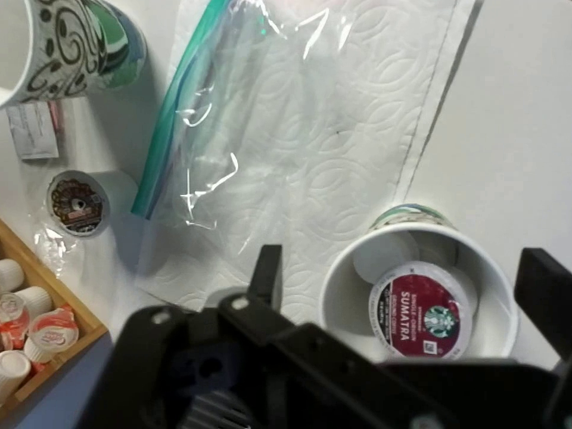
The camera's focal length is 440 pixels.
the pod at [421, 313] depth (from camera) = 20.9 cm.
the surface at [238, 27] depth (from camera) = 30.3 cm.
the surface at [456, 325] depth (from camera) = 20.0 cm.
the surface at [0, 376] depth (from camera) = 35.1 cm.
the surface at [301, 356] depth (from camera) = 8.7 cm.
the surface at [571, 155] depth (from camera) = 26.8 cm.
